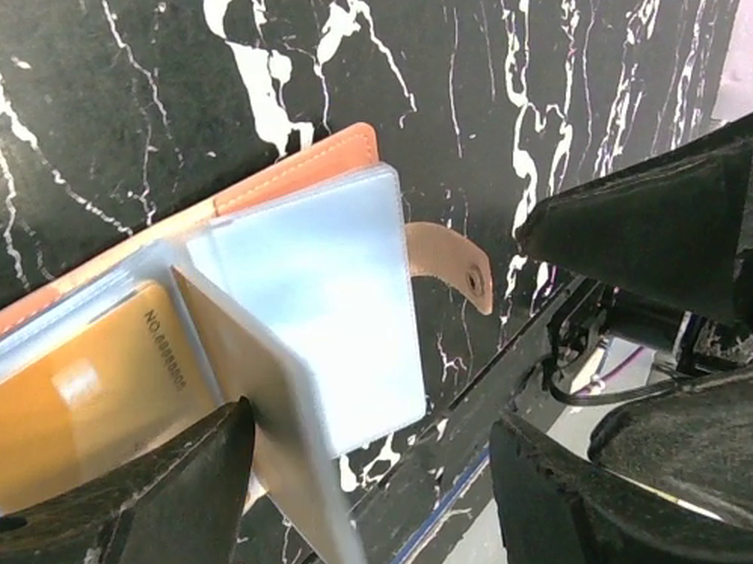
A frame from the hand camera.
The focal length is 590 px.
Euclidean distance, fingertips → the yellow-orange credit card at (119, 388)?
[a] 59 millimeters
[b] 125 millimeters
[a]
